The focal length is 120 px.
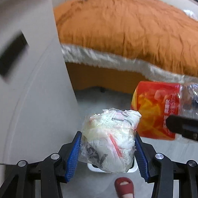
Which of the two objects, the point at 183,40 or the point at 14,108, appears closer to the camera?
the point at 14,108

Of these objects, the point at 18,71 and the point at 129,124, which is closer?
the point at 129,124

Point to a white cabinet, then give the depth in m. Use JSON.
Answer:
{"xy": [11, 93], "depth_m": 0.151}

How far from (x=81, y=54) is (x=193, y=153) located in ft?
3.537

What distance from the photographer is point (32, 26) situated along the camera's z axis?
15.9 centimetres

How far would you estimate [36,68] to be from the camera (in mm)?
215

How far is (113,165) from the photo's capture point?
0.078m

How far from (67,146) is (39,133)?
215 mm

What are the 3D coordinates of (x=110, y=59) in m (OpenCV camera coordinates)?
(0.050, -0.178, 0.504)

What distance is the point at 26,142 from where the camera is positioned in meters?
0.199

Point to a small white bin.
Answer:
(131, 169)

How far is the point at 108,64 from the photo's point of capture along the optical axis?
1.719ft

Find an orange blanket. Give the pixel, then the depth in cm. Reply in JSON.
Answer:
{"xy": [143, 33], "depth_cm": 47.6}

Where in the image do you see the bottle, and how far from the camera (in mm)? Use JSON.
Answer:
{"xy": [172, 110], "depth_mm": 106}

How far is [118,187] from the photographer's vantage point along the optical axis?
0.553 meters

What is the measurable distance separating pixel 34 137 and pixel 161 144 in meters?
0.798

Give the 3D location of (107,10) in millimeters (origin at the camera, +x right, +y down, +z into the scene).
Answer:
(43, -577, 598)

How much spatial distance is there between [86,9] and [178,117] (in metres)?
0.817

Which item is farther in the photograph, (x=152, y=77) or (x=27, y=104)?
(x=152, y=77)

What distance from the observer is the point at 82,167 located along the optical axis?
0.639 meters

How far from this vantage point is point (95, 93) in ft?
2.975
